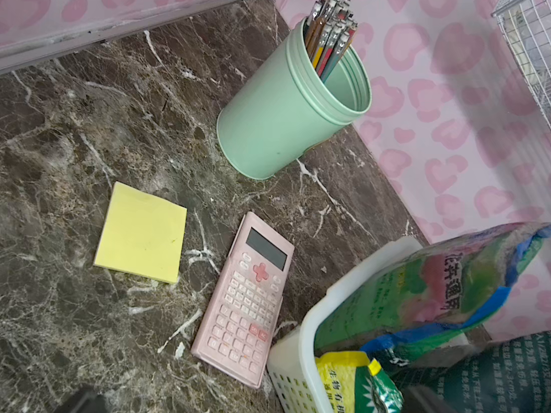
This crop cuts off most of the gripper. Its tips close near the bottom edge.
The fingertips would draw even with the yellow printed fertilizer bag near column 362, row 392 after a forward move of 4.6 inches.
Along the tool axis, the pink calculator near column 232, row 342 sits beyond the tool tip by 7.1 inches.
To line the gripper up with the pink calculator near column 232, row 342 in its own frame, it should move 0.8 inches left and 6.6 inches down.
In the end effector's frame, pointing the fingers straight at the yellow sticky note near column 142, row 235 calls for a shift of 4.1 inches left and 2.9 inches down.
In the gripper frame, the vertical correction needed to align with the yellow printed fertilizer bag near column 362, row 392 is 6.0 inches down.
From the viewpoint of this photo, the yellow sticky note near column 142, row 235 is 12.5 inches away.
